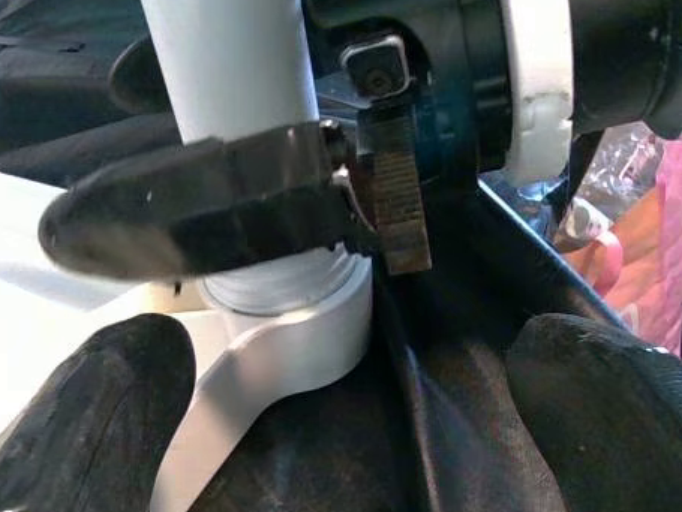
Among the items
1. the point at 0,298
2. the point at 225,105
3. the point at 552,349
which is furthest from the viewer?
the point at 0,298

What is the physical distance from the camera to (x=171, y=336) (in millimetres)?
93

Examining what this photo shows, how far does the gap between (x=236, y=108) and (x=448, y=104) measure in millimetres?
46

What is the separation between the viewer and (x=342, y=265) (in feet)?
0.51

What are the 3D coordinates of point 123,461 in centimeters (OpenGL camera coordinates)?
(-2.6, -2.5, -6.8)

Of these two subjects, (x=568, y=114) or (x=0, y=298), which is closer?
(x=568, y=114)

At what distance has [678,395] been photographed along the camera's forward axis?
0.07 metres

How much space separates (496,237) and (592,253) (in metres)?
0.37

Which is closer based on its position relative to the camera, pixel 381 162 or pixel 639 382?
pixel 639 382

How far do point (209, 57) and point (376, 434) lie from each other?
0.346ft

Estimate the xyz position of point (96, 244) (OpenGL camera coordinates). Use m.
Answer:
(-0.045, 0.002, -0.107)

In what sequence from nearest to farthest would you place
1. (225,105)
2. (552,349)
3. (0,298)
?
1. (552,349)
2. (225,105)
3. (0,298)

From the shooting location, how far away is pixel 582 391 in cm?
8.0

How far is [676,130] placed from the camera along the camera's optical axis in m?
0.12

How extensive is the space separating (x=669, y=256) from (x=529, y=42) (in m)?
0.68

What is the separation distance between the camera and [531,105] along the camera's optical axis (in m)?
0.11

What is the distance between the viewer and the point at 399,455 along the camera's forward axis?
157 mm

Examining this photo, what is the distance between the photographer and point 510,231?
0.18 m

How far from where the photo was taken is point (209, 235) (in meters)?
0.10

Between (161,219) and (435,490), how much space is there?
98 millimetres

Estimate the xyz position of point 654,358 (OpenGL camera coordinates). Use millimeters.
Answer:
(38, -13, -74)

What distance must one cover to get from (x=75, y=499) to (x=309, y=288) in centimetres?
9.8

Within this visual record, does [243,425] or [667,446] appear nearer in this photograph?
[667,446]
